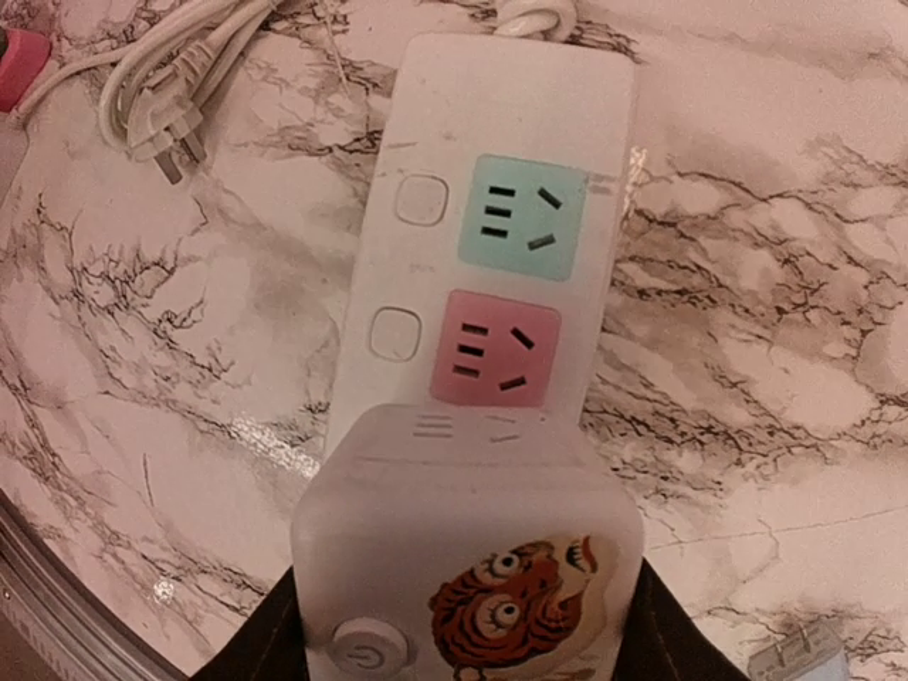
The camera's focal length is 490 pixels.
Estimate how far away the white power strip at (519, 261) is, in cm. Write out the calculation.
Physical size ≈ 7.6 cm
Endpoints: (362, 233), (609, 277)
Apparent size = √((609 − 362)² + (277 − 233)²) = 251 px
Depth = focal length × physical size / apparent size = 490 × 7.6 / 251 = 14.8 cm
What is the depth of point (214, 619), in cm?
21.0
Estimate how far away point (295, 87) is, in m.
0.186
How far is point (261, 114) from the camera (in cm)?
19.0
